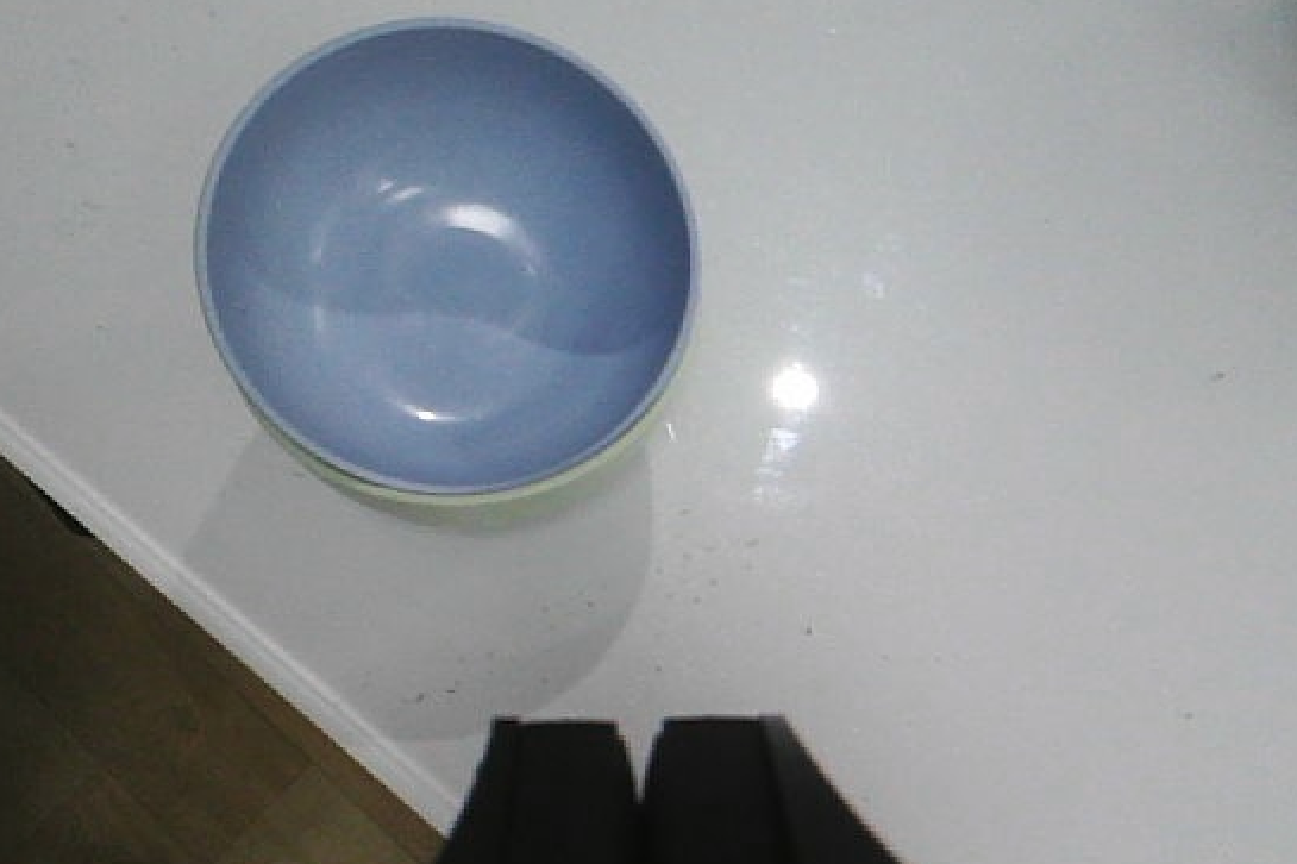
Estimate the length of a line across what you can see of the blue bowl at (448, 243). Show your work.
Actual size ≈ 13.4 cm
Opposite edges: (196, 260), (693, 260)
Size in pixels = 693 − 196 = 497 px
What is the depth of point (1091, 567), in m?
0.362
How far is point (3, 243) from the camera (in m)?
0.409
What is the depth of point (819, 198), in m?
0.426
